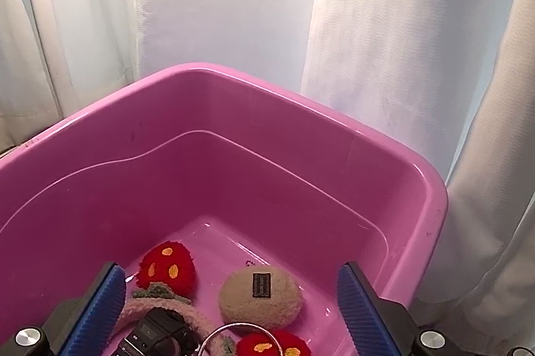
the beige felt charm est. width: 7.3 cm.
the beige felt charm depth (from camera): 27.6 cm.
